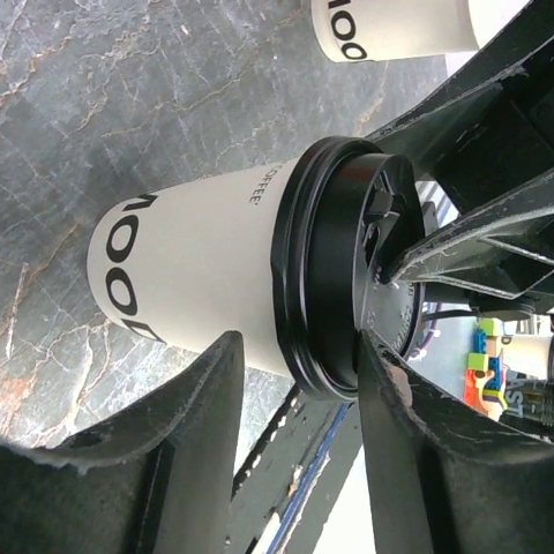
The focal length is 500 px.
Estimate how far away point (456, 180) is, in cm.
23.6
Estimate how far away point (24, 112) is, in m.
0.179
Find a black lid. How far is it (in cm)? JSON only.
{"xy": [349, 225], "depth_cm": 13.6}
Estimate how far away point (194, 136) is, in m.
0.253
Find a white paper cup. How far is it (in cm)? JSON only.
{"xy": [209, 266], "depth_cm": 15.6}
